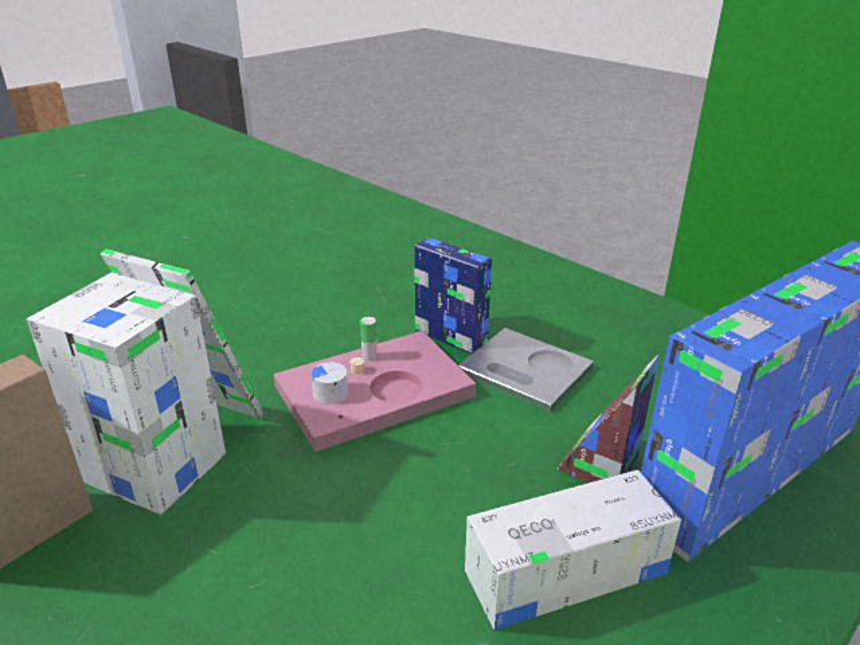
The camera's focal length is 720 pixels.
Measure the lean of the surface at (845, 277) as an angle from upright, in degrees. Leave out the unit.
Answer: 90
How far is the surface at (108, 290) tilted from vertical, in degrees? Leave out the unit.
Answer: 90
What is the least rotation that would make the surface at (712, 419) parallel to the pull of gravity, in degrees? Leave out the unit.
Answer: 0
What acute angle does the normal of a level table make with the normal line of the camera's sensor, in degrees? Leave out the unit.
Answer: 58
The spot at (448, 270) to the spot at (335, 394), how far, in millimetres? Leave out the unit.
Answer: 155
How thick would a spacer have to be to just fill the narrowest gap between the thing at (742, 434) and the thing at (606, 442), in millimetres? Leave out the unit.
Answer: 22
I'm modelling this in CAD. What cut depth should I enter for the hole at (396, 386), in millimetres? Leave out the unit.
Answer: 9
